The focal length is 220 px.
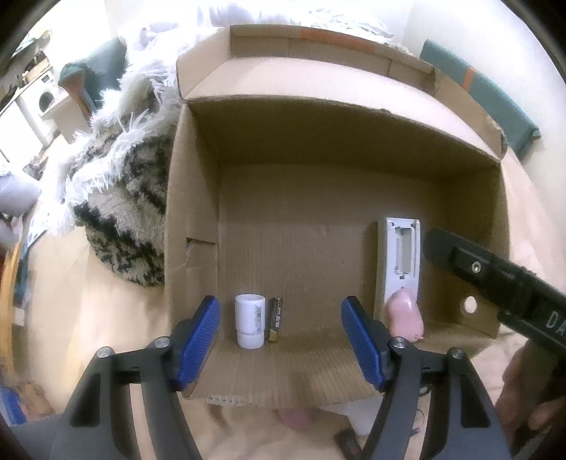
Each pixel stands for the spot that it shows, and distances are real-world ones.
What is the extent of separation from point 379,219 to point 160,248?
0.711ft

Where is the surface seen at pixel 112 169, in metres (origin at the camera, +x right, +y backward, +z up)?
(-0.169, -0.160, 0.071)

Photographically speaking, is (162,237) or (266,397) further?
(162,237)

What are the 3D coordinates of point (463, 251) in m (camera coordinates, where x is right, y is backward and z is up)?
(0.087, -0.078, -0.005)

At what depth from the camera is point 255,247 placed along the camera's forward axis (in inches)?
8.05

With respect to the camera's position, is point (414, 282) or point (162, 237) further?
point (414, 282)

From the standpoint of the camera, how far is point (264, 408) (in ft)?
0.327

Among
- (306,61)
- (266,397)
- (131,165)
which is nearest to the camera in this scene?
(266,397)

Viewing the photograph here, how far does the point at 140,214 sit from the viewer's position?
0.541 ft

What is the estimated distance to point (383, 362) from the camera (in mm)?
63

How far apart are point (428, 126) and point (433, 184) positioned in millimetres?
136

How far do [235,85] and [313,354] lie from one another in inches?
8.42

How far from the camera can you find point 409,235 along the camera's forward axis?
197 mm

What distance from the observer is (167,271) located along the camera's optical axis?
9.8 cm

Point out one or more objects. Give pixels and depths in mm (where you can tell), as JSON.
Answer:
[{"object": "teal cushion", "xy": [485, 96]}, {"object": "pink charm", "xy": [405, 317], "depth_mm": 173}, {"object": "small battery", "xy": [275, 320], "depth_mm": 195}, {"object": "open cardboard box", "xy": [354, 142], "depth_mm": 153}, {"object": "white remote", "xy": [400, 258], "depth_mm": 197}, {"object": "white cylinder", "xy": [249, 321], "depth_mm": 175}]

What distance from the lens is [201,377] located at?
12.4cm

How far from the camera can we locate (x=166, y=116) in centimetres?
14.8
